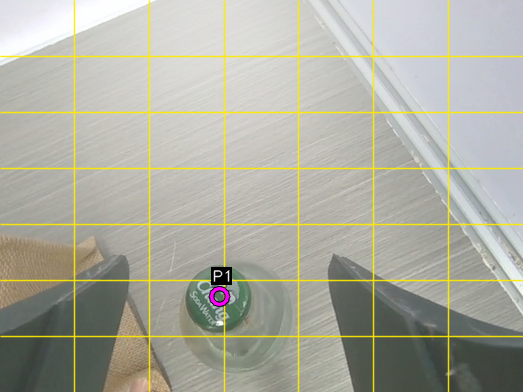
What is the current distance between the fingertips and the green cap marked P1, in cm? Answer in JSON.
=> {"result_cm": 1.3}
